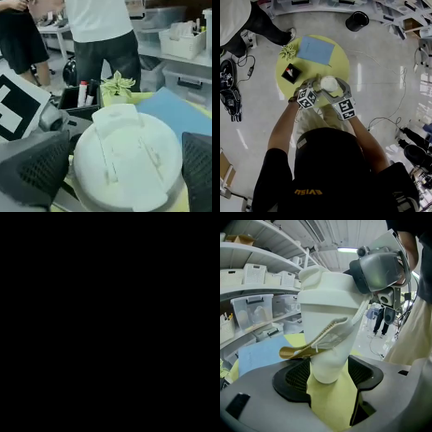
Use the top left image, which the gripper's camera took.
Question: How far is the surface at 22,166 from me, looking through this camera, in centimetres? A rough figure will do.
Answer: About 6 cm

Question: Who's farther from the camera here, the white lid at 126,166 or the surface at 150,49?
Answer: The surface at 150,49

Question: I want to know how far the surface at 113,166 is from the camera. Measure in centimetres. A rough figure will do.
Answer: About 9 cm

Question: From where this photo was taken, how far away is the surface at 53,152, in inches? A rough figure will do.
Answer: About 3 in

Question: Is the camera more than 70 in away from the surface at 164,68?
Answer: No

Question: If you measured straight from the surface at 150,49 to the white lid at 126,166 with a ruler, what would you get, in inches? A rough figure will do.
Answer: About 38 in

